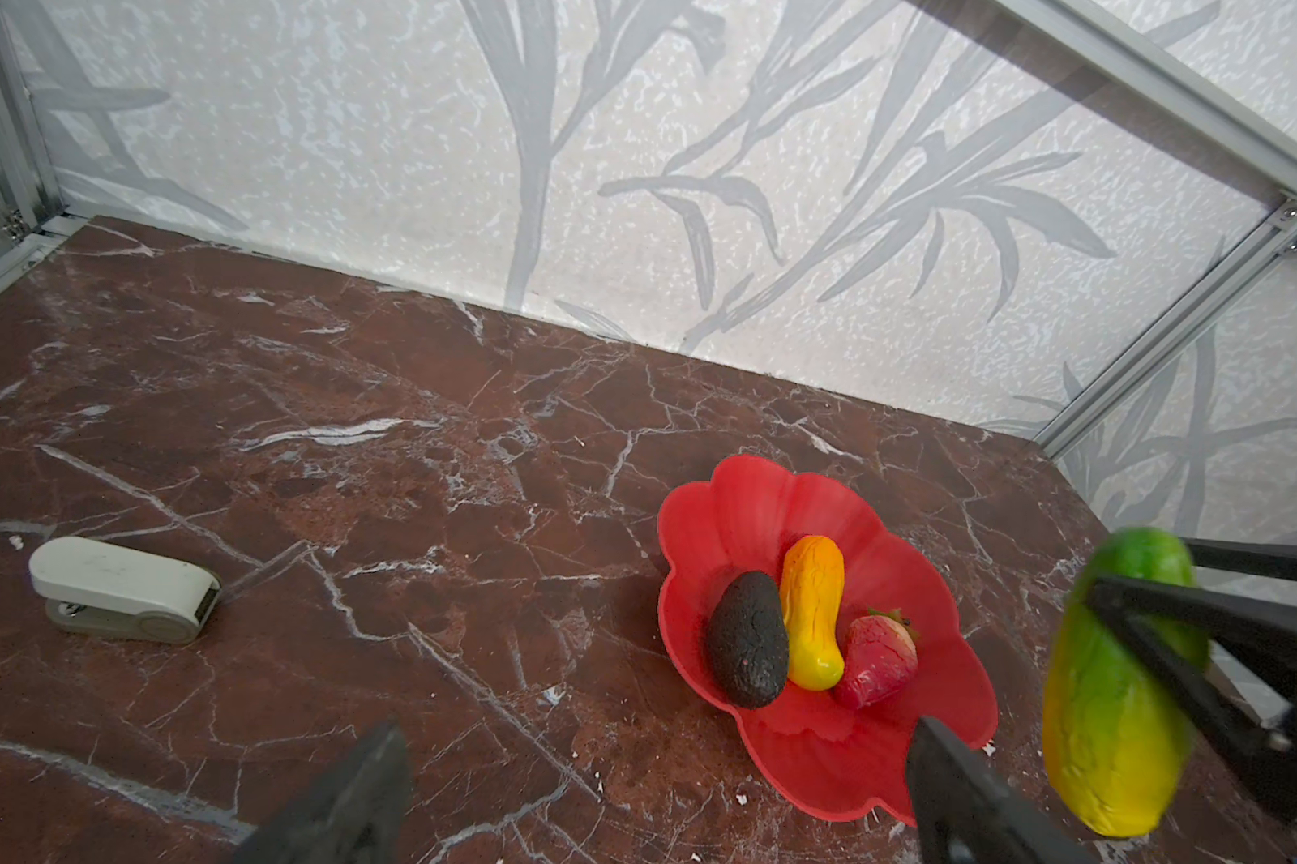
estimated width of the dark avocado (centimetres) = 5.2
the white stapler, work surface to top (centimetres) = 4.0
